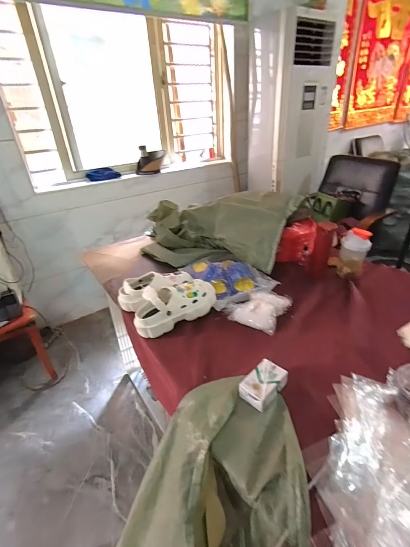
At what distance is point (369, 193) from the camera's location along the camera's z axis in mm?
1589

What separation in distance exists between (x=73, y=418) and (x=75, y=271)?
35.47 inches

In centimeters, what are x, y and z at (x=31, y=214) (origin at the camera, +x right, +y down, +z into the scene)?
(-93.5, -31.9, 149.5)

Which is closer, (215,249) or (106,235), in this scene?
(215,249)

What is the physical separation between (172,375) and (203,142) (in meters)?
1.806

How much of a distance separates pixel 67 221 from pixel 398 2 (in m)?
2.674

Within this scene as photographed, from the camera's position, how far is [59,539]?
0.876 meters

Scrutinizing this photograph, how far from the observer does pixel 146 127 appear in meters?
1.714

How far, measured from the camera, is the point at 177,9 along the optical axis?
4.596 feet

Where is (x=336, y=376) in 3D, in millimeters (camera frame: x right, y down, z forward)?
(305, 239, 640)

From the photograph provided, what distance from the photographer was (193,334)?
805 mm

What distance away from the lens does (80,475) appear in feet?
3.497

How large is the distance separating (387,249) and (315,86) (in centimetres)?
113.2

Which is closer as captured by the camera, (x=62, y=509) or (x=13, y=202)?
(x=62, y=509)

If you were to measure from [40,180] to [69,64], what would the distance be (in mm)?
604

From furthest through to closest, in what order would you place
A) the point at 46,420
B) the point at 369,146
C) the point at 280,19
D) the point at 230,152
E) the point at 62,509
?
1. the point at 369,146
2. the point at 230,152
3. the point at 280,19
4. the point at 46,420
5. the point at 62,509

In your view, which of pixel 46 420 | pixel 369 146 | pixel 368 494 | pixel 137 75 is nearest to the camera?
pixel 368 494

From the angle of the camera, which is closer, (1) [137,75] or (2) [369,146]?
(1) [137,75]

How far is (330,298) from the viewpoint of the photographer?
3.033ft

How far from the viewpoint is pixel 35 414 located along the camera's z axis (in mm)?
1263

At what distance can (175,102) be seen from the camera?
1860 mm

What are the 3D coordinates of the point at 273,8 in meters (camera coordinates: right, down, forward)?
(0.420, -1.623, 1.695)

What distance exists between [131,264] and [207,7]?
1.466m
